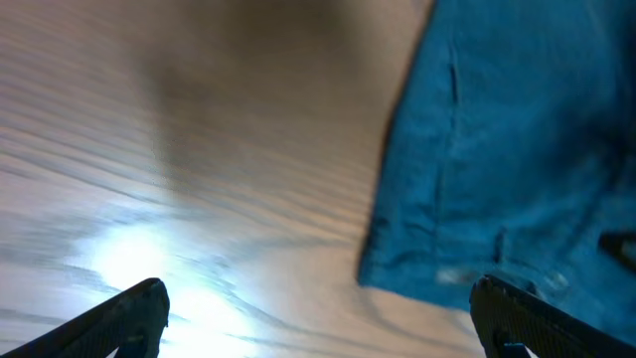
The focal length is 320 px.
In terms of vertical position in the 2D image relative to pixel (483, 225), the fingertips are further down.
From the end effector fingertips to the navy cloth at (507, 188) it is 25.9 centimetres.
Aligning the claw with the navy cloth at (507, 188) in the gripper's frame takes 16.9 centimetres right and 6.2 centimetres down.
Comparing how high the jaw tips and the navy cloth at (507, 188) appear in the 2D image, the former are lower.
